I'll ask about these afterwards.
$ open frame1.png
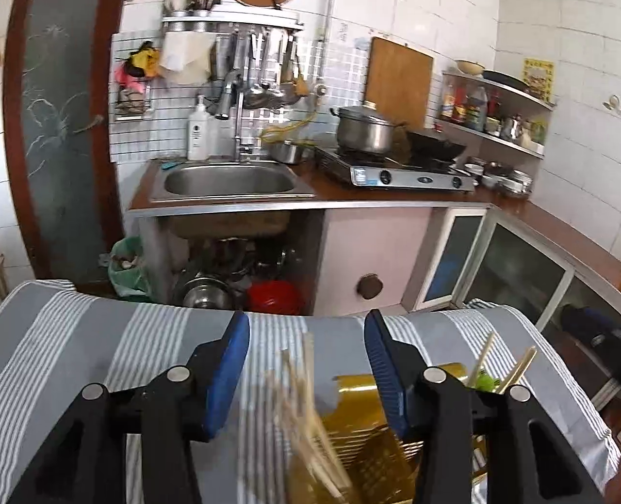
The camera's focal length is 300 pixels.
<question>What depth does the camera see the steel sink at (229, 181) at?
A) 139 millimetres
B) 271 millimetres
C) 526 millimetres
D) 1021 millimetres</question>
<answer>D) 1021 millimetres</answer>
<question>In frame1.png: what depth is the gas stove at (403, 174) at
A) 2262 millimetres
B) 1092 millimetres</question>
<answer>B) 1092 millimetres</answer>
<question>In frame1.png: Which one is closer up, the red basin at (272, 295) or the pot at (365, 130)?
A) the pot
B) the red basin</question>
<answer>A) the pot</answer>
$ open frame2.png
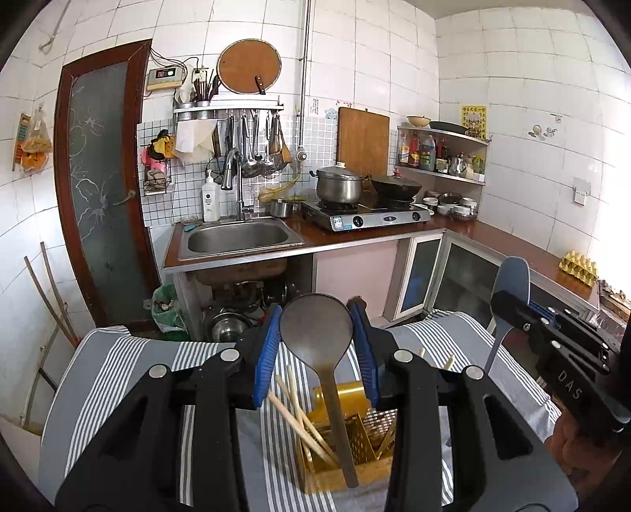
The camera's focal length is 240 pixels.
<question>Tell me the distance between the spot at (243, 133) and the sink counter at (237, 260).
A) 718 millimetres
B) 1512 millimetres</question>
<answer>A) 718 millimetres</answer>
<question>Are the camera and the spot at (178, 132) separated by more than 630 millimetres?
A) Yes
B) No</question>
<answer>A) Yes</answer>
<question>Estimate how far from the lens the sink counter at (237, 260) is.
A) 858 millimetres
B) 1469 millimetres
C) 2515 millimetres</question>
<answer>A) 858 millimetres</answer>
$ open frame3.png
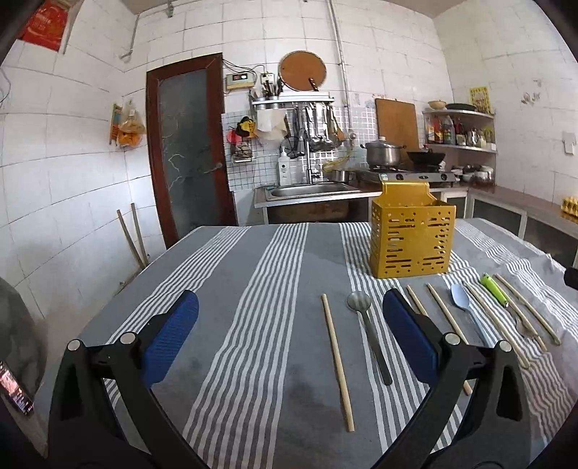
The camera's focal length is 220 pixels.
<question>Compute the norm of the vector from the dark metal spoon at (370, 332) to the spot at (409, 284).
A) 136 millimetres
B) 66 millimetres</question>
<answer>A) 136 millimetres</answer>
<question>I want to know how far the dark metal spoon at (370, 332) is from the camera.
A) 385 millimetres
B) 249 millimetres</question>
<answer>B) 249 millimetres</answer>
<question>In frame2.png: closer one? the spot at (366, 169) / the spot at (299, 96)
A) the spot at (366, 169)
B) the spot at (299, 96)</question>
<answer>B) the spot at (299, 96)</answer>
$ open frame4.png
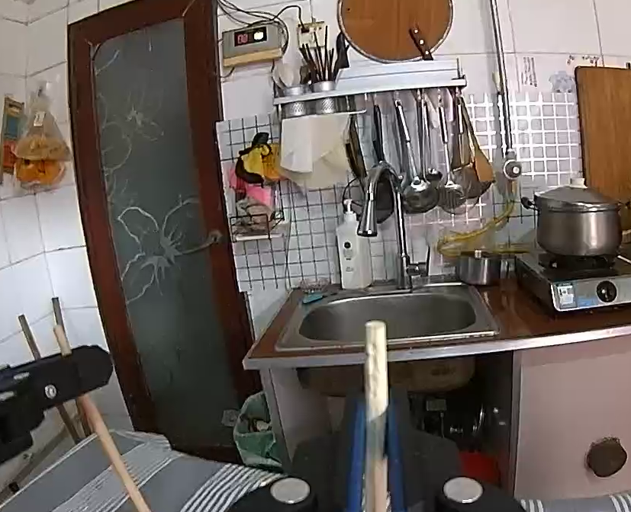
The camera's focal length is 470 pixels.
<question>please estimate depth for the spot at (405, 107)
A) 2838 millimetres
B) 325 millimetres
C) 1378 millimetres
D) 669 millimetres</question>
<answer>C) 1378 millimetres</answer>
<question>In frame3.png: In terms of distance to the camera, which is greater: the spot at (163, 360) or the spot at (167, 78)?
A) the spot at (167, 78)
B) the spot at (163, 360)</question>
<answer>A) the spot at (167, 78)</answer>
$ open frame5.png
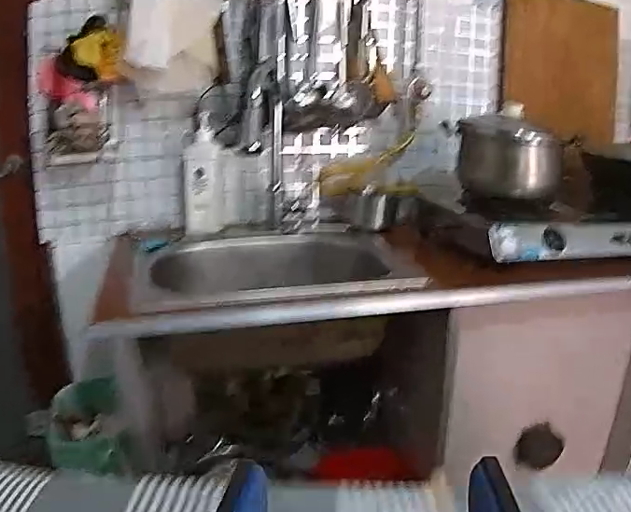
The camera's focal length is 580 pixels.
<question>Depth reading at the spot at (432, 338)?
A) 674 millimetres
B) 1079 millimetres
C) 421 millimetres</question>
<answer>B) 1079 millimetres</answer>
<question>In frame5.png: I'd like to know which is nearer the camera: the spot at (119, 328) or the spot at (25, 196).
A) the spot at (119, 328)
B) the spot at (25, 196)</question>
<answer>A) the spot at (119, 328)</answer>
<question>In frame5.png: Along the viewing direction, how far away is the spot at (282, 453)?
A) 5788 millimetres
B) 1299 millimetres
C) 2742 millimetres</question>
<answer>B) 1299 millimetres</answer>
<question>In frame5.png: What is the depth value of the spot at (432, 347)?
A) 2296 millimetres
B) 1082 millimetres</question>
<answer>B) 1082 millimetres</answer>
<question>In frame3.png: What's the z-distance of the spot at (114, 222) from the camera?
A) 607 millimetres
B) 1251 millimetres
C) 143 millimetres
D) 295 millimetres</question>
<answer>B) 1251 millimetres</answer>
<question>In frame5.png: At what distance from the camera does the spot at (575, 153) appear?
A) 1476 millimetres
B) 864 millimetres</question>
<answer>A) 1476 millimetres</answer>
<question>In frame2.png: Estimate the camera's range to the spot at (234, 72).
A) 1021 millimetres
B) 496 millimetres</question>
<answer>A) 1021 millimetres</answer>
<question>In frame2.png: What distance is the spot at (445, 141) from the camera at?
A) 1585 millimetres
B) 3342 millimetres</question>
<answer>A) 1585 millimetres</answer>
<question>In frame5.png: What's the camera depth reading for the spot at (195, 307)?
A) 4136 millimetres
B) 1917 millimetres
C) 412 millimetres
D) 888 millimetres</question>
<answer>D) 888 millimetres</answer>
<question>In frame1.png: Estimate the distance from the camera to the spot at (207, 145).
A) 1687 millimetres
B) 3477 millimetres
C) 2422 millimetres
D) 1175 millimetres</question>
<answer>D) 1175 millimetres</answer>
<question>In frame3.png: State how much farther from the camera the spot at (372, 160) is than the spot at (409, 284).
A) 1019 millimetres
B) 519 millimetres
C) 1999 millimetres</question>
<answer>A) 1019 millimetres</answer>
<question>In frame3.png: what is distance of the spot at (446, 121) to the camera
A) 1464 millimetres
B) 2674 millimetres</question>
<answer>A) 1464 millimetres</answer>
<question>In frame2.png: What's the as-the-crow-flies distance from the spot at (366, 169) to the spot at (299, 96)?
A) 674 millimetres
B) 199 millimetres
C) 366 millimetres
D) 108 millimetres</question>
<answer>A) 674 millimetres</answer>
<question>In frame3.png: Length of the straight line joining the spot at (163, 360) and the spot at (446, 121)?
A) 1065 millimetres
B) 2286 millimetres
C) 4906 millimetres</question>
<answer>B) 2286 millimetres</answer>
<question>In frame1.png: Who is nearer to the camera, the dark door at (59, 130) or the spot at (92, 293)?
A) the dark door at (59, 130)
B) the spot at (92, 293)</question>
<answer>A) the dark door at (59, 130)</answer>
